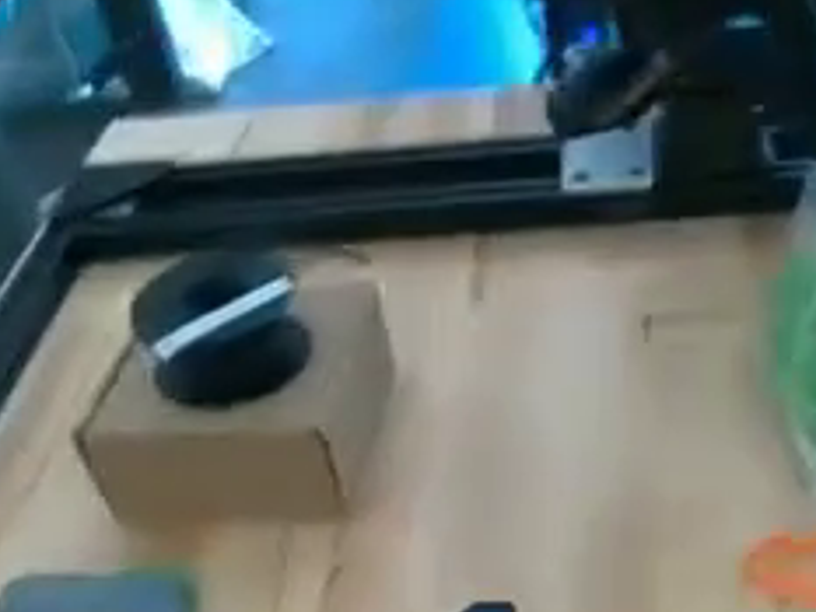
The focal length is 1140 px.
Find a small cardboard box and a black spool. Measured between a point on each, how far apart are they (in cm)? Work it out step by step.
Small cardboard box: pixel (190, 466), depth ≈ 46.3 cm
Black spool: pixel (236, 365), depth ≈ 45.5 cm
Gap in the image plane ≈ 4.6 cm
Depth gap = 46.3 - 45.5 = 0.8 cm
Straight-line distance = sqrt(gap in the image plane^2 + depth gap^2) = sqrt(4.6^2 + 0.8^2) = 4.7 cm
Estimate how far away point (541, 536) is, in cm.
46.1
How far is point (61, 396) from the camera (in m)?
0.557
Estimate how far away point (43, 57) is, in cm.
196.8
